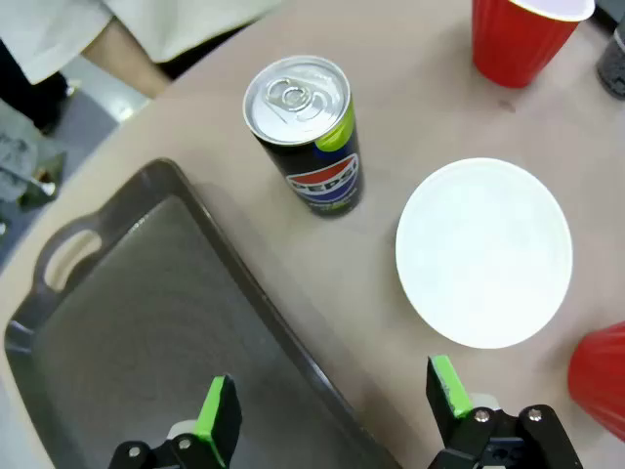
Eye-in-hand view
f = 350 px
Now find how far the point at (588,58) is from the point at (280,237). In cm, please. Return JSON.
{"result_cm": 35.4}
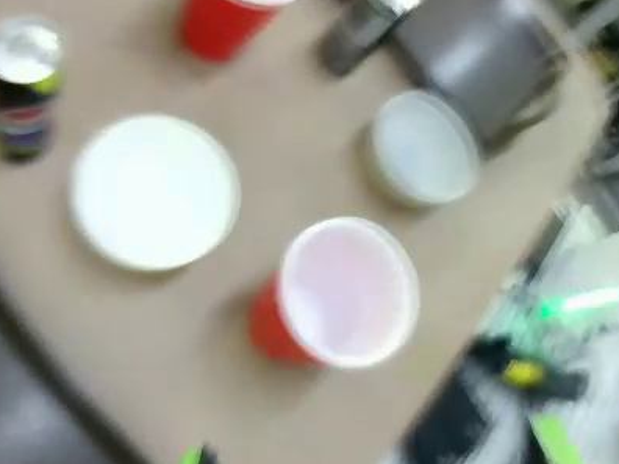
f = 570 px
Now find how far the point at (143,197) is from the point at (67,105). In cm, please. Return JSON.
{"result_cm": 11.3}
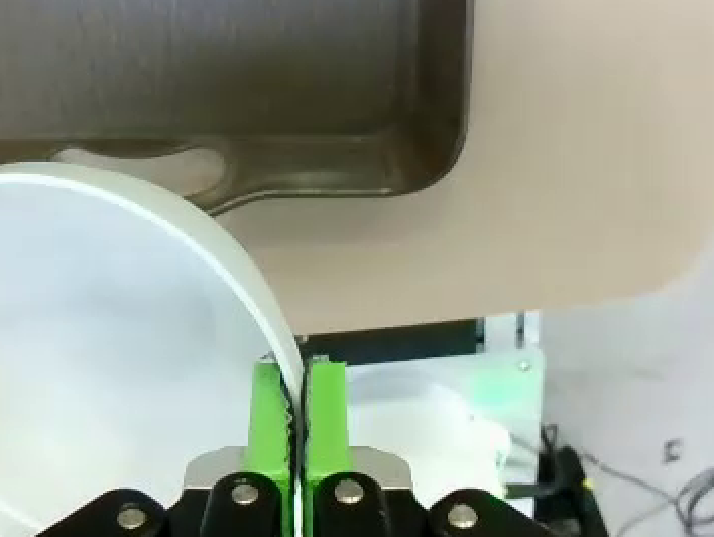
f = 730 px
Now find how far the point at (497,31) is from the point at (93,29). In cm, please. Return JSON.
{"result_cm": 18.0}
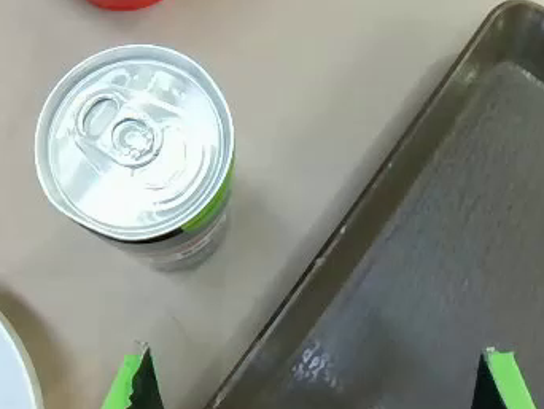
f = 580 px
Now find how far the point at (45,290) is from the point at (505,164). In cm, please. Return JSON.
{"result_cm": 22.3}
